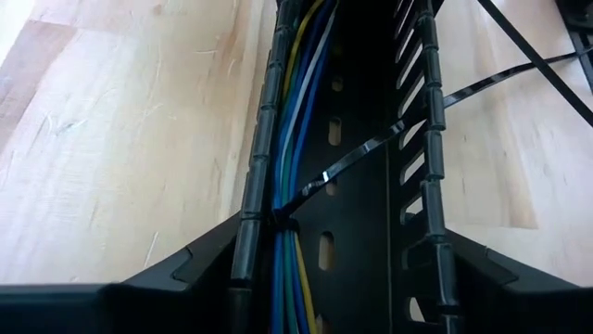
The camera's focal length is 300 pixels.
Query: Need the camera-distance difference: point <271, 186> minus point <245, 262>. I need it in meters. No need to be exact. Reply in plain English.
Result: 0.02 meters farther.
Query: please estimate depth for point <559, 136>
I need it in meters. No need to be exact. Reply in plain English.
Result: Maybe 0.15 meters.
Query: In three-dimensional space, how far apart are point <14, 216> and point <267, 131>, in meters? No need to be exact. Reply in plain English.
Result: Roughly 0.09 meters in a straight line.
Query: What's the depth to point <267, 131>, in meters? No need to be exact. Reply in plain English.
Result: Roughly 0.08 meters from the viewpoint.
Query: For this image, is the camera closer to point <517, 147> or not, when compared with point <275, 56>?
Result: no
